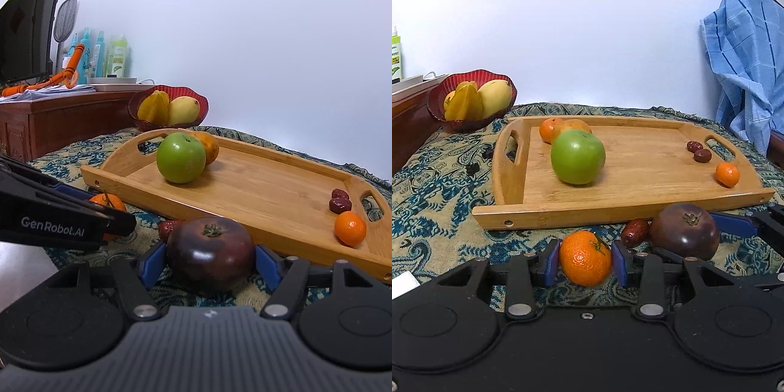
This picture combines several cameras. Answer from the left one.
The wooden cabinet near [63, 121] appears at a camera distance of 43.1 cm.
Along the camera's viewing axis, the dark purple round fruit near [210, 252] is 12.6 cm out.
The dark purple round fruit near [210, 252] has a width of 5.5 cm.
